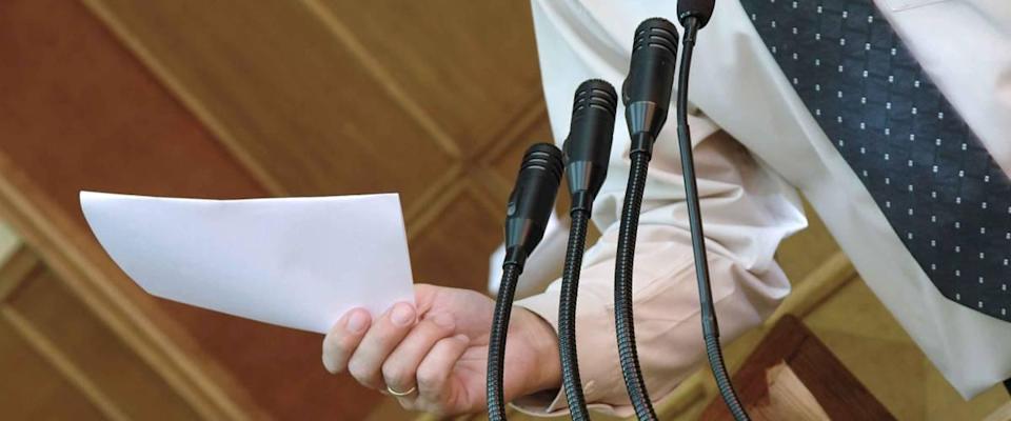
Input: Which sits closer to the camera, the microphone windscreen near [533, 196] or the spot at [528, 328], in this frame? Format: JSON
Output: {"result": "microphone windscreen near [533, 196]"}
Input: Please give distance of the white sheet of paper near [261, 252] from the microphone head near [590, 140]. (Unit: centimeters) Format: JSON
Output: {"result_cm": 23.0}
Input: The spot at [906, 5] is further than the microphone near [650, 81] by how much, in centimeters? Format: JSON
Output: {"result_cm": 25.0}
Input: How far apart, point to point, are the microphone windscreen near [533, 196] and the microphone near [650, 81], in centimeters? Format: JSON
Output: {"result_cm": 10.5}
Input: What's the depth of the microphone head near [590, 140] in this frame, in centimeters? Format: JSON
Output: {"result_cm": 102.8}
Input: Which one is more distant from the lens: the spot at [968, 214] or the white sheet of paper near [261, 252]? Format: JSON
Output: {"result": "spot at [968, 214]"}
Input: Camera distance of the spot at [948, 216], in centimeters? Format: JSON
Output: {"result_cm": 128.8}
